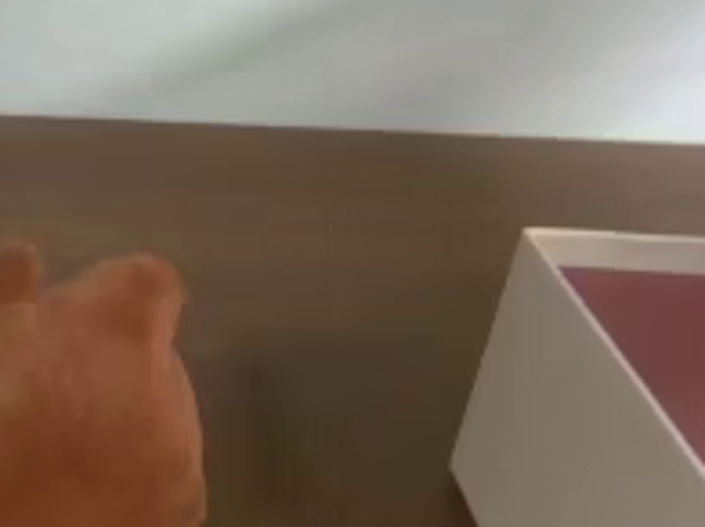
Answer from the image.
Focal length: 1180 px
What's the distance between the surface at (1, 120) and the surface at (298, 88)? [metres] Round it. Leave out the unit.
0.16
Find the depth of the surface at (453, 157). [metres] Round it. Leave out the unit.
0.65
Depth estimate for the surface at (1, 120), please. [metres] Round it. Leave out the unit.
0.59
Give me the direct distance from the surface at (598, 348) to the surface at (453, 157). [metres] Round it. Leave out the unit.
0.34
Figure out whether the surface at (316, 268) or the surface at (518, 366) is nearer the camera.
surface at (518, 366)
